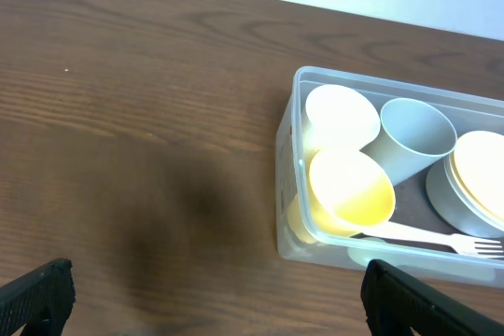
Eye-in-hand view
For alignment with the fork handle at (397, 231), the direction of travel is right.
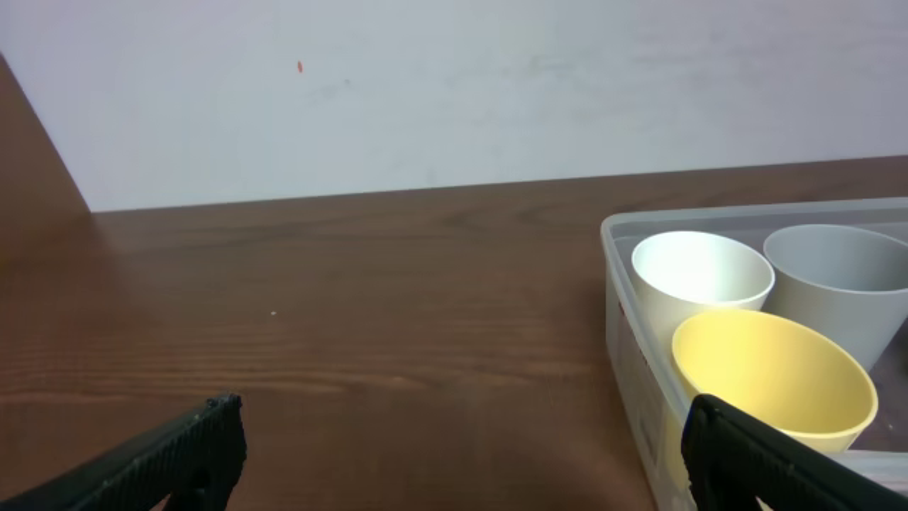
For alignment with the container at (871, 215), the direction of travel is right.
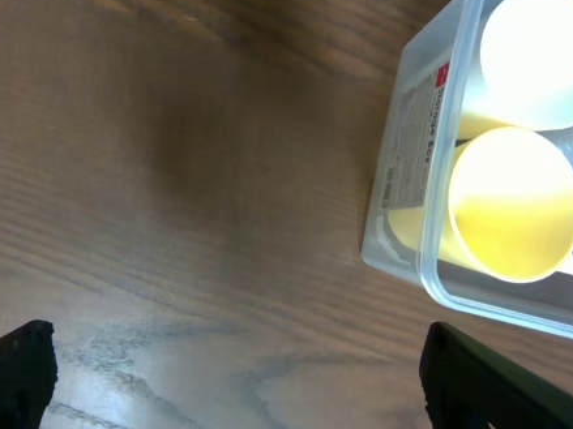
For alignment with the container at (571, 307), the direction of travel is right.
